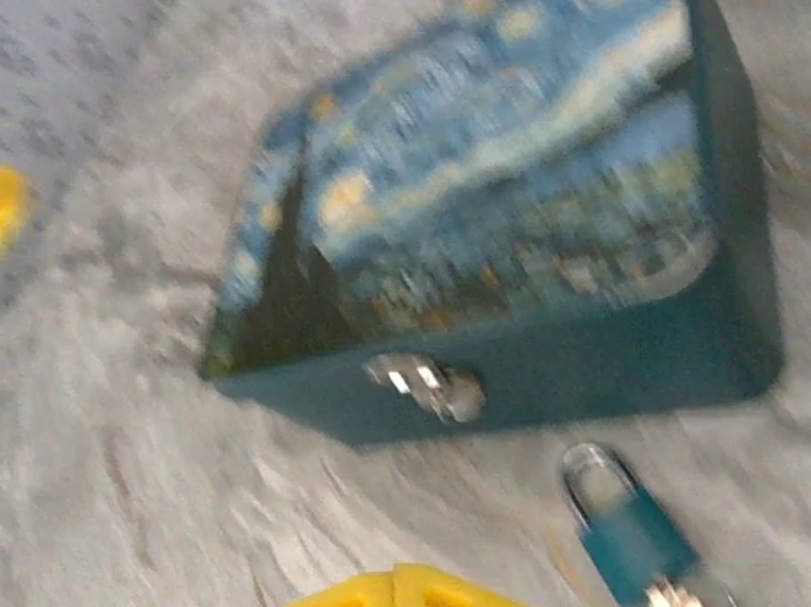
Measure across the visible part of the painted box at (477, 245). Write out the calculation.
Real span ≈ 13.9 cm
Edges: (452, 13), (498, 427)
Apparent span = √((498 - 452)² + (427 - 13)²) = 417 px
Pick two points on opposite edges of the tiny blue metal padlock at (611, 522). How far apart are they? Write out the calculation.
Real span ≈ 2.3 cm
Edges: (584, 543), (649, 495)
Apparent span = √((649 - 584)² + (543 - 495)²) = 81 px
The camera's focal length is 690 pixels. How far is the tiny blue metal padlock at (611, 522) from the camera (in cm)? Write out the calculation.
Depth = focal length × real span / apparent span = 690 × 2.3 / 81 = 19.6 cm
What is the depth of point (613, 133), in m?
0.166
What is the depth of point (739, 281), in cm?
15.4
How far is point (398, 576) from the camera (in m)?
0.087
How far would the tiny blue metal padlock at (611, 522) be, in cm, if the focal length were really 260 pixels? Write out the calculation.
Depth = focal length × real span / apparent span = 260 × 2.3 / 81 = 7.4 cm
